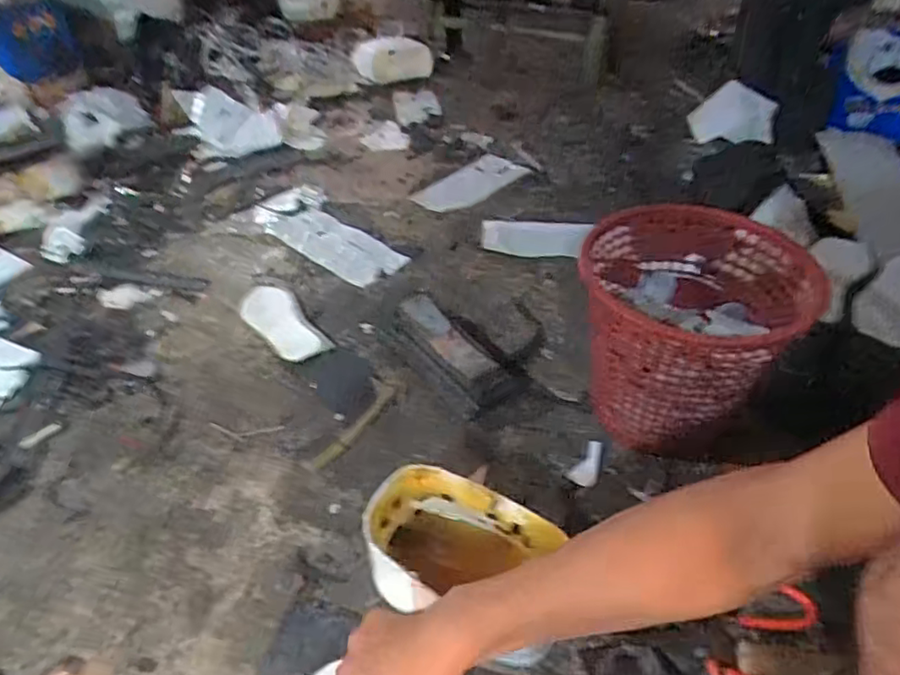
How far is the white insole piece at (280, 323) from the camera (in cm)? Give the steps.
Edges: (251, 288), (316, 356)
Actual size: about 15.5 cm
Size in the image = sqrt((316 - 251)^2 + (356 - 288)^2) = 94 px
Focal length: about 600 px
Depth = focal length * actual size / size in the image = 600 * 15.5 / 94 = 98.9 cm
